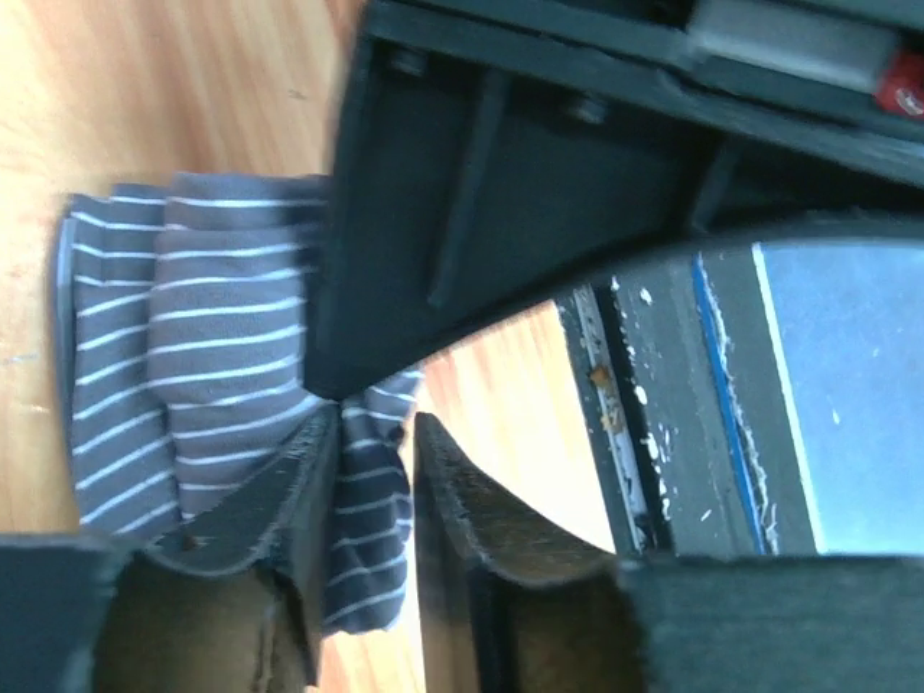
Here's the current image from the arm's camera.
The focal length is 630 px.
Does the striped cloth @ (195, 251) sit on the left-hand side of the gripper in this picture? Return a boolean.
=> True
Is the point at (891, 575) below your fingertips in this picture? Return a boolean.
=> True
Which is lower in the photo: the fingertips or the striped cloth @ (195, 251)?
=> The fingertips
